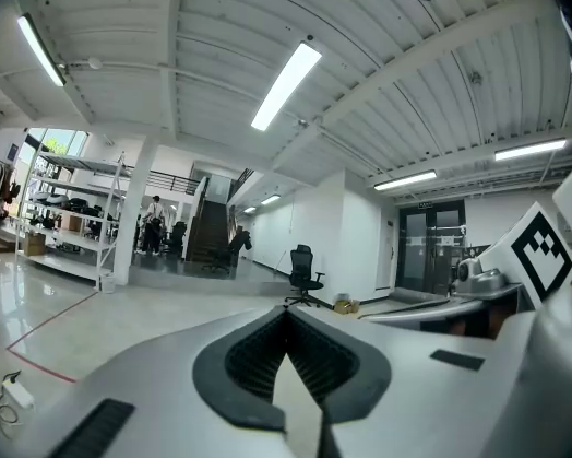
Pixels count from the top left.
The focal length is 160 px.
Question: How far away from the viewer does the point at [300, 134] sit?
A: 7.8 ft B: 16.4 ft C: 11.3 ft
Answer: A

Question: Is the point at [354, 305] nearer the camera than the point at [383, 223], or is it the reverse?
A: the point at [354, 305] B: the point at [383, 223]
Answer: A

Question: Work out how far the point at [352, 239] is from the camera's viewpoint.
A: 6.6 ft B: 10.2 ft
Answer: B

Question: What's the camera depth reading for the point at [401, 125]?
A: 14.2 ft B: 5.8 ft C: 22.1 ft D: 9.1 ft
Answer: B

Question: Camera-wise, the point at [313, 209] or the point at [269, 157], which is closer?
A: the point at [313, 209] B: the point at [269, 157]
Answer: B

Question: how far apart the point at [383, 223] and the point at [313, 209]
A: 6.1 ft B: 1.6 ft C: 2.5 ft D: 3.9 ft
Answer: A

